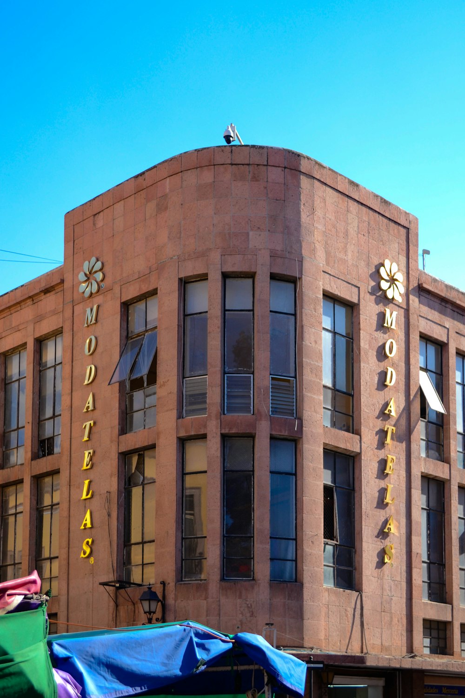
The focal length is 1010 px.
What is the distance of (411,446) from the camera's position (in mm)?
26188

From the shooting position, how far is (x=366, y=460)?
24.6m

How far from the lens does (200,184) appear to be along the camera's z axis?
2416cm

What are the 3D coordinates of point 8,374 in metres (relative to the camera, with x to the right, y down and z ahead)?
(-6.68, 0.77, 29.98)

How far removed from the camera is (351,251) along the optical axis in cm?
2547

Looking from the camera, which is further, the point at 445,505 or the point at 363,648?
the point at 445,505

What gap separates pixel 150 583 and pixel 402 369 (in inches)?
340

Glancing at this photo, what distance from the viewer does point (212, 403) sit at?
893 inches

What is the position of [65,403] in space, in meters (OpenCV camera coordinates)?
(-4.39, 1.44, 26.48)

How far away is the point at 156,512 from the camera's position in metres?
23.0

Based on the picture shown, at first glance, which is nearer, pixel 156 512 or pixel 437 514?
pixel 156 512

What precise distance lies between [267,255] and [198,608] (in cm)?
811

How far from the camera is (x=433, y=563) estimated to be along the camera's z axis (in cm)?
2689

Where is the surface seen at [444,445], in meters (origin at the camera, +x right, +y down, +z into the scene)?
(5.95, 2.71, 28.30)

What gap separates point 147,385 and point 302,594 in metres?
6.25

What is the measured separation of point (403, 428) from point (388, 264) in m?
4.33

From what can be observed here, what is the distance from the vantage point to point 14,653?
9797 mm

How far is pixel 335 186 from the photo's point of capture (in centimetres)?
2523

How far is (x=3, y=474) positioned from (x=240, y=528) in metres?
9.44

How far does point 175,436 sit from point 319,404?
11.3ft

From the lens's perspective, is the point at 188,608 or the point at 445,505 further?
the point at 445,505
